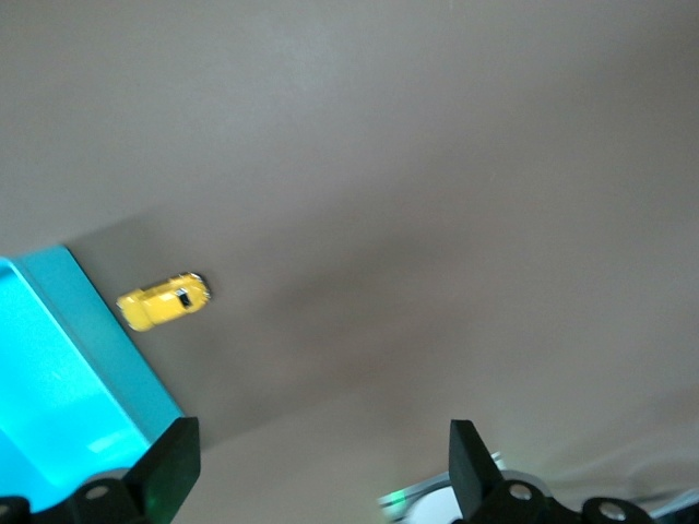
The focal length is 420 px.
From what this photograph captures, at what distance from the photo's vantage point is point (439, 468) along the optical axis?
65.1cm

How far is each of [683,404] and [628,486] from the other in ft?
0.544

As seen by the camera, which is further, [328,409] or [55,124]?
[328,409]

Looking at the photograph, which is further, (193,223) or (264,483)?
(264,483)

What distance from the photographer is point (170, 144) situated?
0.479 meters

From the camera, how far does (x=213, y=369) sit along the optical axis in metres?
0.570

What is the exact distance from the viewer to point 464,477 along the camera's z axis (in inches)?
5.02

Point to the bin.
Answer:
[76,359]

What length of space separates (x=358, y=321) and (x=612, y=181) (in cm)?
37.0

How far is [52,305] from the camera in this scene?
0.430 m

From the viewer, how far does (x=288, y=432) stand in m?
0.609

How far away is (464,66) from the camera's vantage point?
1.568 feet

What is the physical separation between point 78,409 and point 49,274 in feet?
0.760

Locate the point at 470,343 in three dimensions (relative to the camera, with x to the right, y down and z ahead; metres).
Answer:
(0.163, 0.106, 0.588)

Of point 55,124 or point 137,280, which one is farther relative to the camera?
point 137,280

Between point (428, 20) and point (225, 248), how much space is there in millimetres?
350

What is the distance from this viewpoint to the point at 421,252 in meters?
0.542

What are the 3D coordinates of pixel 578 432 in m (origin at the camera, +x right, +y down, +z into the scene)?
(0.350, 0.258, 0.653)
